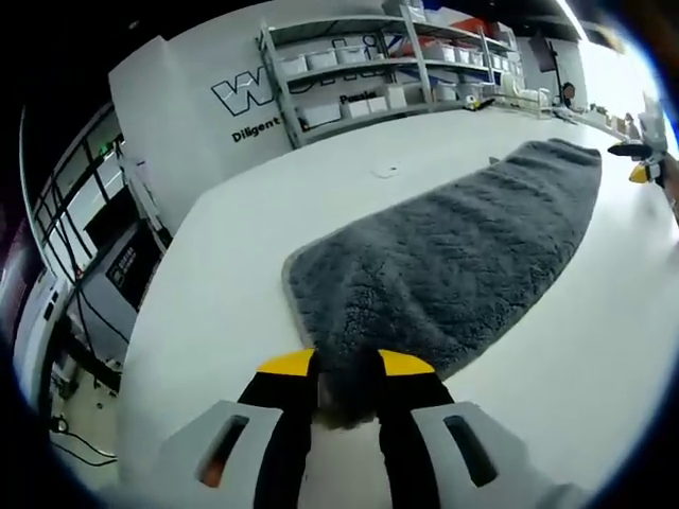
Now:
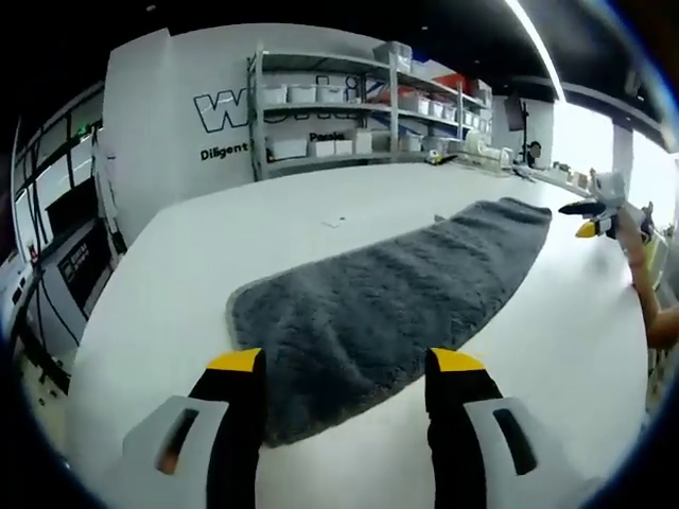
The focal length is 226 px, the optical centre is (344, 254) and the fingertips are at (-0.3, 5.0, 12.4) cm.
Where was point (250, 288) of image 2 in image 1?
[306, 250]
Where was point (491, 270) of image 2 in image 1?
[558, 212]
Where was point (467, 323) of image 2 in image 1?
[545, 270]
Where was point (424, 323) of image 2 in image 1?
[503, 271]
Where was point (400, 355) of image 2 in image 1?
[483, 309]
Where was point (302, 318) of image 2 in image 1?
[370, 273]
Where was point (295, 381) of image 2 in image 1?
[367, 348]
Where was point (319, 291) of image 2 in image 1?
[384, 242]
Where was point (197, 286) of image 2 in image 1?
[248, 260]
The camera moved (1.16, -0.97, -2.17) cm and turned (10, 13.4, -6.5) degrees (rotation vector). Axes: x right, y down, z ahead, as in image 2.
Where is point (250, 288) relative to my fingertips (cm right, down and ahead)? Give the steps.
Match in image 1: (306, 250)
Lens distortion: small
Without the rotation = (306, 250) rotated by (-10, -13.4, 6.5) degrees = (246, 283)
Disparity in y = 283 - 288 = -5 px, too small to triangulate
Depth by eye ≈ 23.1 cm
Right of the camera ≈ -10.3 cm
Down from the camera ≈ 3.7 cm
Offset = (right, down, depth) - fingertips = (-10.3, 3.7, 23.1) - (-0.3, 5.0, 12.4) = (-10.0, -1.3, 10.7) cm
Between the fingers? no
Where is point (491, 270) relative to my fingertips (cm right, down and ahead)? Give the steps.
Match in image 1: (558, 212)
Lens distortion: too large to triangulate
Depth by eye ≈ 23.8 cm
Right of the camera ≈ 18.5 cm
Down from the camera ≈ 2.1 cm
Offset = (right, down, depth) - fingertips = (18.5, 2.1, 23.8) - (-0.3, 5.0, 12.4) = (18.8, -2.9, 11.4) cm
Between the fingers? no
